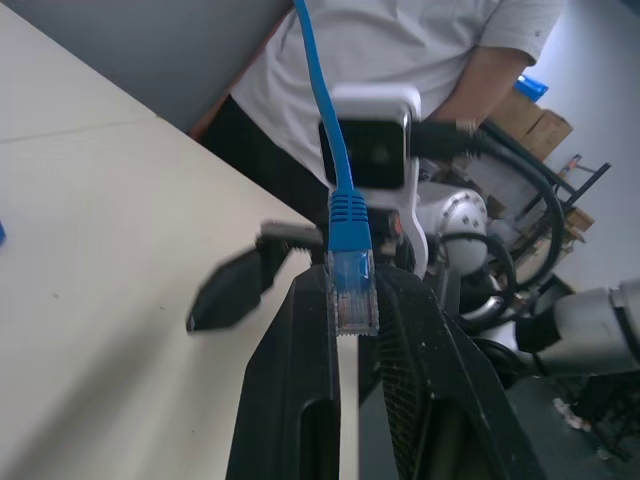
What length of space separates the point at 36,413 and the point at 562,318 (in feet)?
1.145

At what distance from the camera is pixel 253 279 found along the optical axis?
0.193 meters

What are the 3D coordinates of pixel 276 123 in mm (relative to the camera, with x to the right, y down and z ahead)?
(-81, -222, 736)

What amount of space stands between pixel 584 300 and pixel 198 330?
0.290m

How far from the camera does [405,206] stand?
0.196 meters

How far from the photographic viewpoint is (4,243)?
0.257 metres

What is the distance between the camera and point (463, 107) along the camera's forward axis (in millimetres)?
664

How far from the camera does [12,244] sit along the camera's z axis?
0.260 m

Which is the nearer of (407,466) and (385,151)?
(407,466)

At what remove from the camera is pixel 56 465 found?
0.600 ft

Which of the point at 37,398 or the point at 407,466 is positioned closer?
the point at 407,466

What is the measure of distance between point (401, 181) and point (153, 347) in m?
0.202

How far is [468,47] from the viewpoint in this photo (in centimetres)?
64.0

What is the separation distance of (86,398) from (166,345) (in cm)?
6.5

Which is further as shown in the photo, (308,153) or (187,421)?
(308,153)

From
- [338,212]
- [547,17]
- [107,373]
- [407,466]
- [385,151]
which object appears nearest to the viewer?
[407,466]

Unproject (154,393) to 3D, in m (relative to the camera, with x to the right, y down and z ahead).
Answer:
(-0.103, 0.094, 0.243)

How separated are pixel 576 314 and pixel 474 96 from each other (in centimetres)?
46.9

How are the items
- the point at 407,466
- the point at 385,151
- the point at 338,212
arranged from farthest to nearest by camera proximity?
the point at 385,151 > the point at 338,212 > the point at 407,466

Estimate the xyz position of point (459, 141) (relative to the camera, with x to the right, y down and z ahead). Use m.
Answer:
(0.059, -0.043, 0.166)

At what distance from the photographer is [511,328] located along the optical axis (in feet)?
1.067

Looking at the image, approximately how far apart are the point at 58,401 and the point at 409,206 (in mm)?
209

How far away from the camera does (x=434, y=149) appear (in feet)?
0.550
